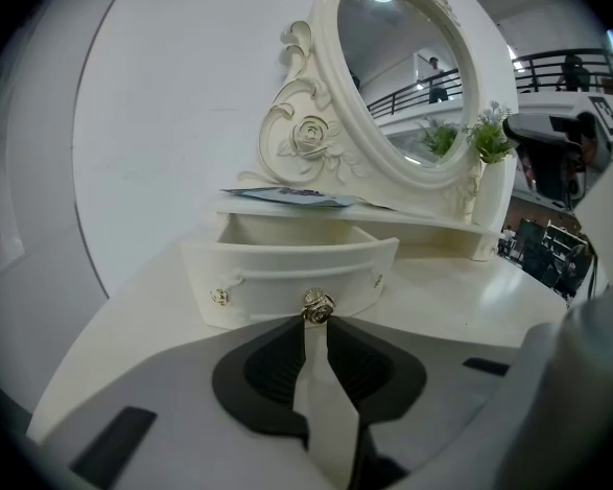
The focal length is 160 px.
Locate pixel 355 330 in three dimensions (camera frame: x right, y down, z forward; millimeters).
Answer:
(28, 49, 82)

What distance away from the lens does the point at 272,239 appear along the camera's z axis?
199 mm

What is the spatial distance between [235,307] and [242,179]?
0.695 ft

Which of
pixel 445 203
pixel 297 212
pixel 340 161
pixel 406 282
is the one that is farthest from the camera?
pixel 445 203

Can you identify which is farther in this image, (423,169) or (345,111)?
(423,169)

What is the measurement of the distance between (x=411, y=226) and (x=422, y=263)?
0.354 feet

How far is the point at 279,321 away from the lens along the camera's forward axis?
0.320 feet

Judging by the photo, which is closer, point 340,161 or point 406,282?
point 406,282

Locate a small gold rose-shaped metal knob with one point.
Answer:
(317, 307)

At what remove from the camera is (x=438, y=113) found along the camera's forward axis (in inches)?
11.62

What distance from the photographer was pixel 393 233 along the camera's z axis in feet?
1.038

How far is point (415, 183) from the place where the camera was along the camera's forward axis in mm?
287

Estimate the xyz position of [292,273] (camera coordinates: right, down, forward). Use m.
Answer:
(-0.010, 0.020, 0.112)

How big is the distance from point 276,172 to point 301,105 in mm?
124

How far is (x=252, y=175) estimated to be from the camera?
0.243 m

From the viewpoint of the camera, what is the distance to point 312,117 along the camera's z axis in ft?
0.691

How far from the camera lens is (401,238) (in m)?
0.331

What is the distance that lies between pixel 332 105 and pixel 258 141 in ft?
0.460
